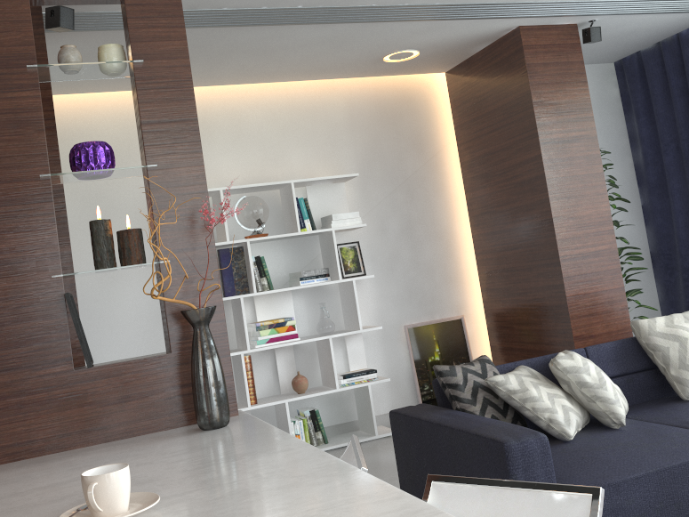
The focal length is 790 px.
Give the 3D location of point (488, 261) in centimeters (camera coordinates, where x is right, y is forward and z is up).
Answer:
(106, 579, -2)

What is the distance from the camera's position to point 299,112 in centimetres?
569

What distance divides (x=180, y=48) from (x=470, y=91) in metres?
3.60

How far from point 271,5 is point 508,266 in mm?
2580

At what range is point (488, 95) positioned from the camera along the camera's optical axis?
547 centimetres

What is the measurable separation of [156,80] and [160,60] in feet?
0.21

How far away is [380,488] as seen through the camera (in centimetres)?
138

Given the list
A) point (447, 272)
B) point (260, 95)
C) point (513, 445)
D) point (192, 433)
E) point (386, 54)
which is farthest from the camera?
point (447, 272)

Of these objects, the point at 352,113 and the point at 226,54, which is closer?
the point at 226,54

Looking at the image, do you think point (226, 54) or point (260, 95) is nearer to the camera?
point (226, 54)

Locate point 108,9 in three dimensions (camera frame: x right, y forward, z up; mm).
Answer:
(-1132, 3685, 1191)

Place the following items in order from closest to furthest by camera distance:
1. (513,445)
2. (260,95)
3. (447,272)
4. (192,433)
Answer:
1. (192,433)
2. (513,445)
3. (260,95)
4. (447,272)

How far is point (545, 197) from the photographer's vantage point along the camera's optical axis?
16.5 ft

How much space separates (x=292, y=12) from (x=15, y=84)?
84.4 inches

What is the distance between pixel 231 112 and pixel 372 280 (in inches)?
62.4

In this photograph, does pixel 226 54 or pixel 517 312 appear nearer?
pixel 226 54

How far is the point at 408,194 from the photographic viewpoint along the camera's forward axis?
594cm

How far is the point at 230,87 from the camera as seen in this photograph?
5525 mm

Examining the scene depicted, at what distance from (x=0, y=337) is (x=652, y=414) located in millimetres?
2777

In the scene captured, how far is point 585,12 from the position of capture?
16.1ft

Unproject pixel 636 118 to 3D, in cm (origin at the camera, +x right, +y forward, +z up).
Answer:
(239, 637, 114)

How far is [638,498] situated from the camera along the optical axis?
109 inches

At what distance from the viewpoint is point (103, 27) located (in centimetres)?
390
